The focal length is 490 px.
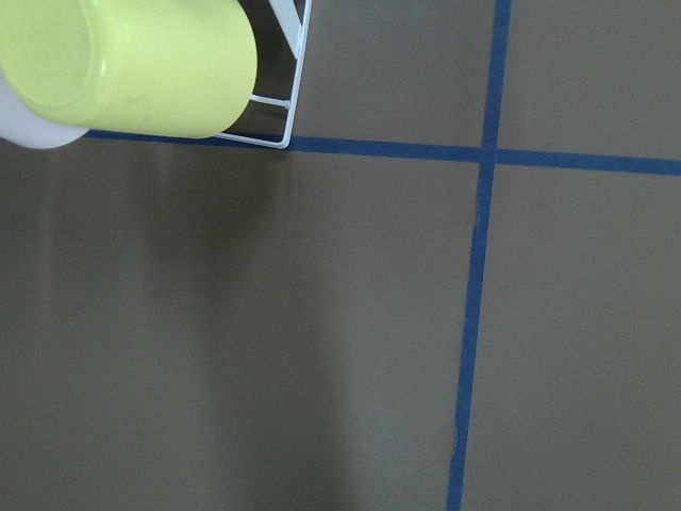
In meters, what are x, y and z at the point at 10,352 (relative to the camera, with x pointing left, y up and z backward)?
(0.235, -0.070, -0.347)

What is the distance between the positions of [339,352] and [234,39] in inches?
8.06

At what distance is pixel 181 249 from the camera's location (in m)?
0.335

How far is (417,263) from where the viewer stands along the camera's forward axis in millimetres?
326

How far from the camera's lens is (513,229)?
0.321m

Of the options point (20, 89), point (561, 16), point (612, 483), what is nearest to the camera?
point (20, 89)

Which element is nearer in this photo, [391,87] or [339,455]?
[391,87]

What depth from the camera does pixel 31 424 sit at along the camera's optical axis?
1.150 ft

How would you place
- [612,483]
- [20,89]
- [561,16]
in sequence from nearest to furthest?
[20,89], [561,16], [612,483]

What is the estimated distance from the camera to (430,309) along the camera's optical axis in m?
0.328

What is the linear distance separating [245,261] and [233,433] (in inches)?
4.77

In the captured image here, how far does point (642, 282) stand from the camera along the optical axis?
1.046 feet

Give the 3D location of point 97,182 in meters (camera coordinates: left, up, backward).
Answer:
(0.167, 0.049, -0.335)

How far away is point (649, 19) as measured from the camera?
0.306 m

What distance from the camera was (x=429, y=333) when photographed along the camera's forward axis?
0.329 metres

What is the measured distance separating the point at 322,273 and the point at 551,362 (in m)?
0.163

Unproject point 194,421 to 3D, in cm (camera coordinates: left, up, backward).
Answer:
(10.3, -11.7, -34.3)

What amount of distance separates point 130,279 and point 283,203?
118 millimetres

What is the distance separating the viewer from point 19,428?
35.1 cm

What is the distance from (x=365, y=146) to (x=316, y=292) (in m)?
0.102

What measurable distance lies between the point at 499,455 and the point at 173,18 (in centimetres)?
31.8

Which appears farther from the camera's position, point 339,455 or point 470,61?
point 339,455

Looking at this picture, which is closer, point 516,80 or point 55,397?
point 516,80
